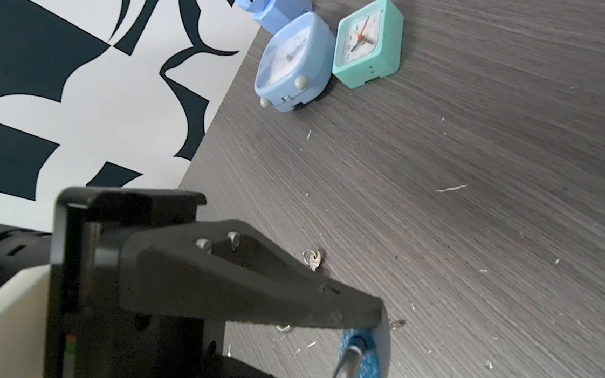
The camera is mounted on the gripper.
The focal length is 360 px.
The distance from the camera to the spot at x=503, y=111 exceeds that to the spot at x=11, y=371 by 147 mm.
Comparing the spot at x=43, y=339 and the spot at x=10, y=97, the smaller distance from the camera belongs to the spot at x=43, y=339.
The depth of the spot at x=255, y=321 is 111 mm.
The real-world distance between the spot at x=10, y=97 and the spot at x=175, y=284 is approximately 585 mm.
